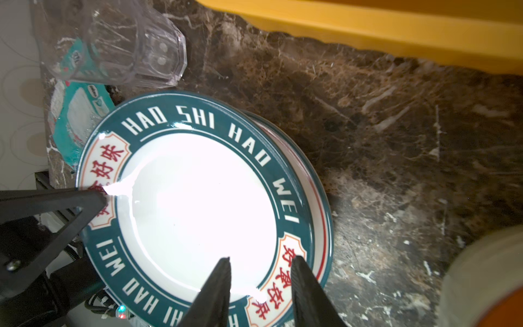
(1) Robot, is the yellow plastic bin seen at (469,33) under 0.072 m from your finger tips?
Solution: No
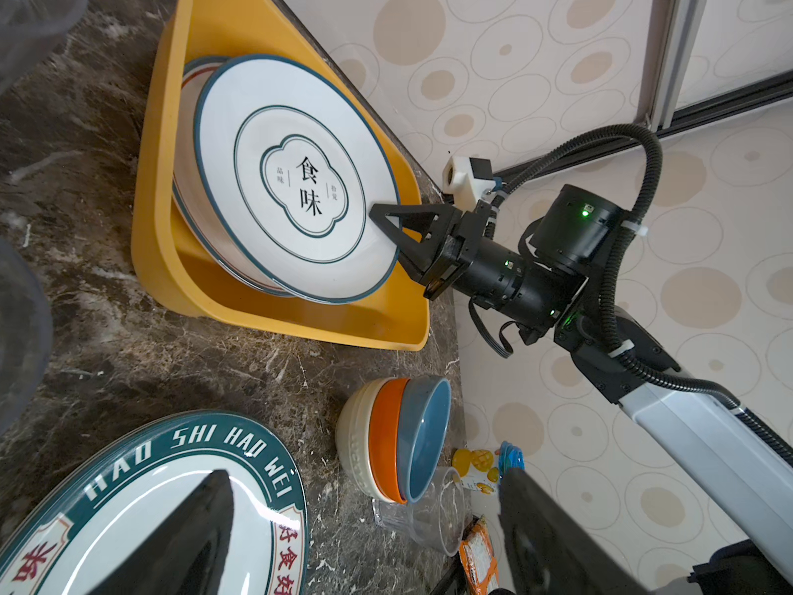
(2) Robot, is the marble under 0.4 m from your finger tips?
Solution: Yes
